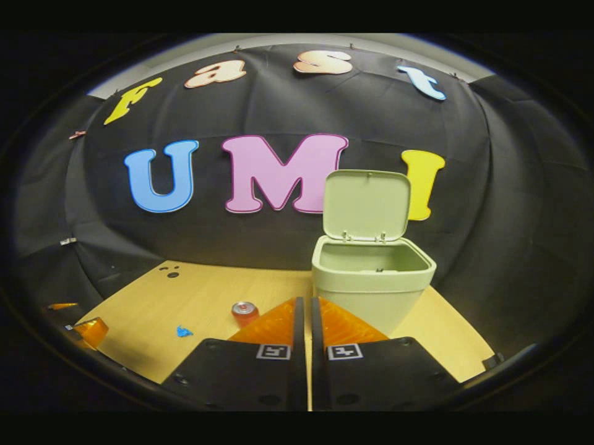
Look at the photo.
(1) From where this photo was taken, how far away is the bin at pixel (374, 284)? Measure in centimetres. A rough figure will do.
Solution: 26 centimetres
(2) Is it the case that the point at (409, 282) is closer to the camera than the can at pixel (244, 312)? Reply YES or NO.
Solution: YES
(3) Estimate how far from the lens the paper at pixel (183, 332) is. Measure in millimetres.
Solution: 344 millimetres
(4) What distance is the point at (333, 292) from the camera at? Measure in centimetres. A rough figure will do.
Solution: 27 centimetres
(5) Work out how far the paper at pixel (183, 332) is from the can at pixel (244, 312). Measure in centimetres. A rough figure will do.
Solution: 23 centimetres
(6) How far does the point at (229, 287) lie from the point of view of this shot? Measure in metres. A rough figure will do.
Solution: 0.62 metres
